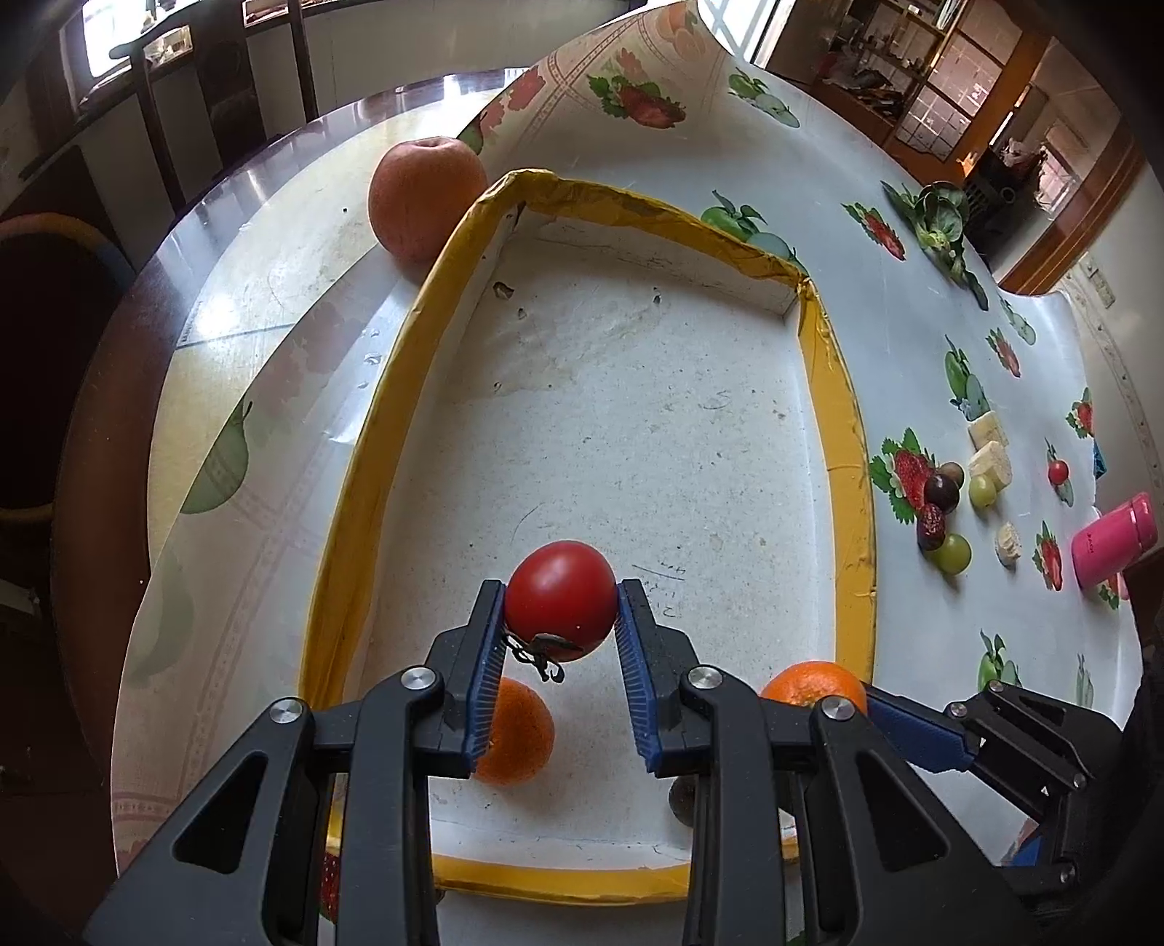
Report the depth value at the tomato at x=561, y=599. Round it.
11cm
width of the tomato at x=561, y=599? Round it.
3cm
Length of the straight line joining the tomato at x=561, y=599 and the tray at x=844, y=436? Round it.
16cm
